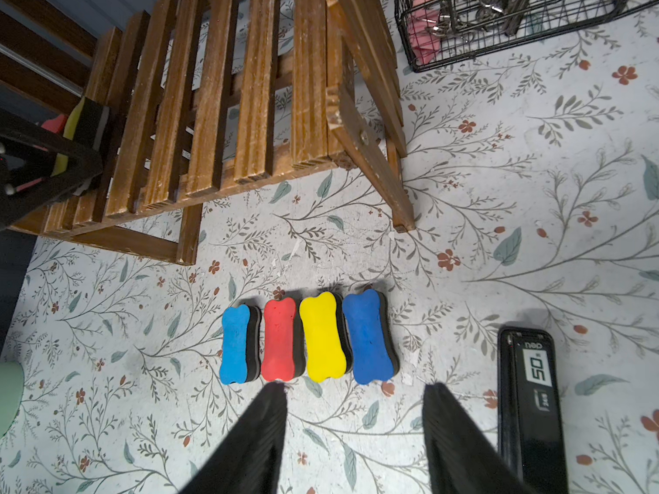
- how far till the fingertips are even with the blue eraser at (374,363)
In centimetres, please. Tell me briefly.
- Around 11.0 cm forward.
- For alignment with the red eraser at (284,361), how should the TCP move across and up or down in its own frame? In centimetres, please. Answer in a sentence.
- Move 7.0 cm to the left and 13.9 cm down.
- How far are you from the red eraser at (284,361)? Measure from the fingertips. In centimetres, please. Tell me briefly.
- About 20.5 cm straight-line.
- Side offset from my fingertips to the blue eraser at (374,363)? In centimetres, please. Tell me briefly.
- From here, 1.3 cm to the right.
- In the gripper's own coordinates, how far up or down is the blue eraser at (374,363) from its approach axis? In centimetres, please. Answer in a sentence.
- Shift 11.3 cm down.
